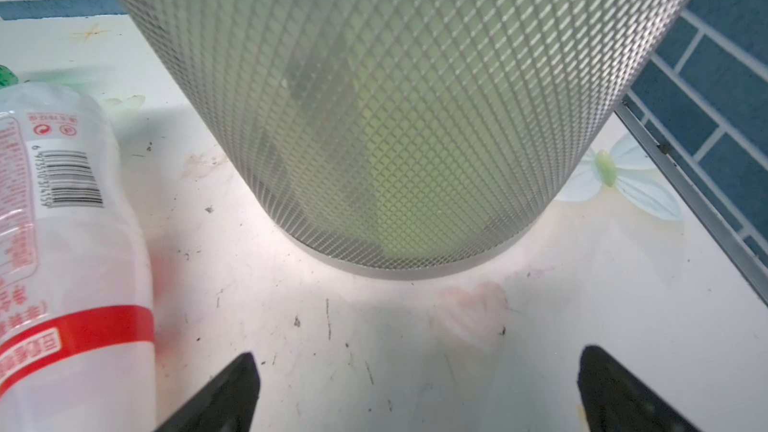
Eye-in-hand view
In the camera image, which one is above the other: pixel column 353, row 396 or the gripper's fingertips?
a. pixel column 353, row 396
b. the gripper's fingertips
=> b. the gripper's fingertips
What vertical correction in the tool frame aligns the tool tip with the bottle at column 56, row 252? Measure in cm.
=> Up by 0.8 cm.
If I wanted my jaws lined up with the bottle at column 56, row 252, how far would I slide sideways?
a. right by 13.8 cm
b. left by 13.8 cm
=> b. left by 13.8 cm
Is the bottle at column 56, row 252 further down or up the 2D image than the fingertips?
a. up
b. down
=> a. up
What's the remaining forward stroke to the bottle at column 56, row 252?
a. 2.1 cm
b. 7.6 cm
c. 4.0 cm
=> c. 4.0 cm
